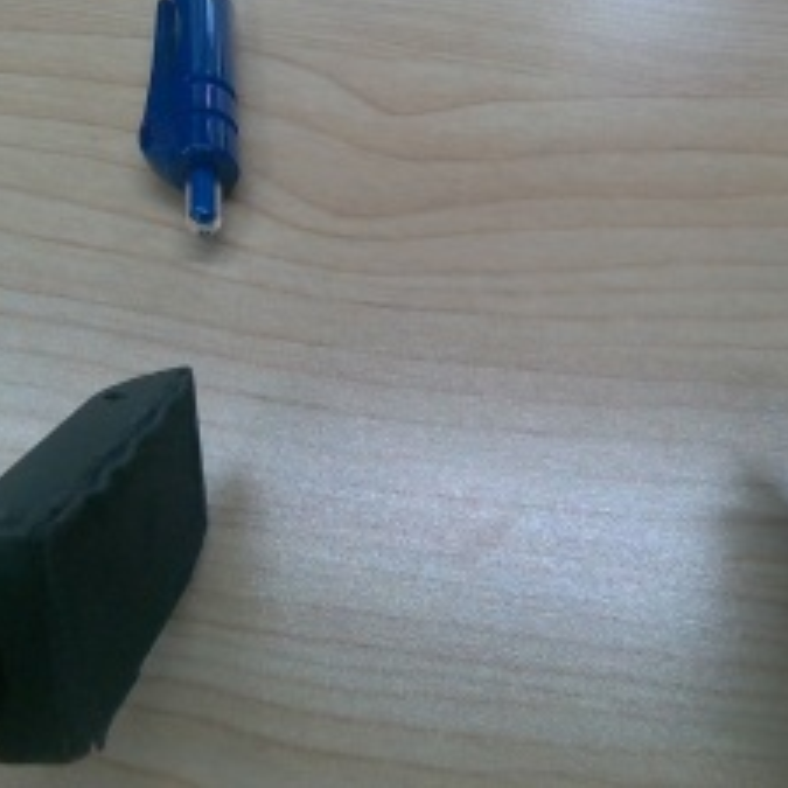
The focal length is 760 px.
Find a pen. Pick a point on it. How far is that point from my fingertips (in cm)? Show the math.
Where the fingertips would meet: at (496, 411), depth ≈ 11.2 cm
Pen: at (190, 82), depth ≈ 13.0 cm
Ahead = object depth − fingertip depth = 13.0 − 11.2 = 1.8 cm
Right of the fingertips ≈ -5.1 cm
Down from the fingertips ≈ -5.5 cm
Straight-line distance = √(ahead² + right² + down²) = √(1.8² + (-5.1)² + (-5.5)²) = 7.7 cm
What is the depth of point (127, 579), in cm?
7.2
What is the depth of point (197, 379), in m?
0.116
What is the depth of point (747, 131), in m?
0.138
